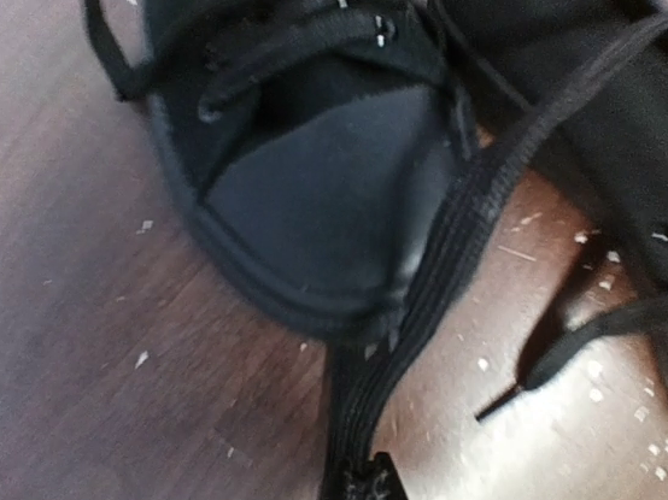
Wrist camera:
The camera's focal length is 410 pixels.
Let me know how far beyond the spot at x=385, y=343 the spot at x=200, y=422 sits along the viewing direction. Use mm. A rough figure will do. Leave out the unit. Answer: 41
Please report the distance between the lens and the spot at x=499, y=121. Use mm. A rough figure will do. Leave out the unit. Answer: 110
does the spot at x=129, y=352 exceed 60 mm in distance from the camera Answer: yes
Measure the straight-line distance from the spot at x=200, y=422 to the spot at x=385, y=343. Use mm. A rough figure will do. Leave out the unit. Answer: 81
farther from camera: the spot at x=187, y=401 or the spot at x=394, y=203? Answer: spot at x=187, y=401
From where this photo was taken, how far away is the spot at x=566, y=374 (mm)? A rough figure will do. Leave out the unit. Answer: 116
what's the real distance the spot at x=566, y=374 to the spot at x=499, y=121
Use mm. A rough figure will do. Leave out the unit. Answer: 86
